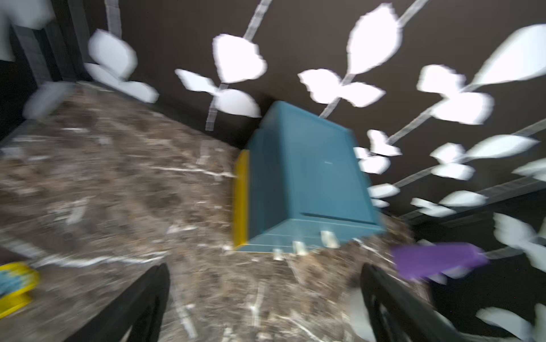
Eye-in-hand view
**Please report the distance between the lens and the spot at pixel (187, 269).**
35.2 centimeters

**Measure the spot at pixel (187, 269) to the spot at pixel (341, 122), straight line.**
44.6 centimeters

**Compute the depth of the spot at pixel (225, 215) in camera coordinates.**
43.4 centimeters

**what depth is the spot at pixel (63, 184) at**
32.4 centimeters

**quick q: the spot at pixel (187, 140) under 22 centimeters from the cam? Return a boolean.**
false

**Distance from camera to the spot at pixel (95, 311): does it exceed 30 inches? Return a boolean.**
false

